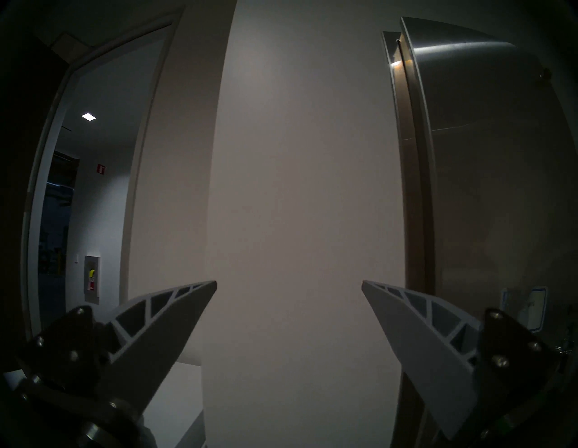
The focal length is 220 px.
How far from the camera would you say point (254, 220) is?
0.312 m

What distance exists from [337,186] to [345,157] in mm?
43

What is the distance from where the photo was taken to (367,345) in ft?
0.869

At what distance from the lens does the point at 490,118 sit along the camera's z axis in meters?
0.227

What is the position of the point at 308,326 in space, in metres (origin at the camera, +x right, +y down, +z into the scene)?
(0.027, 0.132, 0.280)

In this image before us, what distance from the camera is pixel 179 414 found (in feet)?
1.118

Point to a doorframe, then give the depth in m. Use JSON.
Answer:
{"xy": [137, 156], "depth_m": 0.704}

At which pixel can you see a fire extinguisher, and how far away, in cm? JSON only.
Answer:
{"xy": [92, 278], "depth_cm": 257.7}

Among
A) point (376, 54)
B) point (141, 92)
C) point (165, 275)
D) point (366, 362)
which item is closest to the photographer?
point (366, 362)

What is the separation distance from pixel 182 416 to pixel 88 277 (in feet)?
11.276

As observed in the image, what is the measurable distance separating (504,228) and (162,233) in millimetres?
769

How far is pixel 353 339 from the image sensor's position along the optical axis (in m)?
0.269

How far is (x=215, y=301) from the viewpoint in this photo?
0.307 m

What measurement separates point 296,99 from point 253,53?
138mm

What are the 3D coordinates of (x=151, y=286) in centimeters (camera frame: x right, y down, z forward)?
(-41.8, 18.9, 63.0)

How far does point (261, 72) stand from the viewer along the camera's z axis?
346 millimetres

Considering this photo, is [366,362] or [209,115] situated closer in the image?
[366,362]

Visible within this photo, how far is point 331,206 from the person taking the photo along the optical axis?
11.67 inches

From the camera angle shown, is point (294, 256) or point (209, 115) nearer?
point (294, 256)
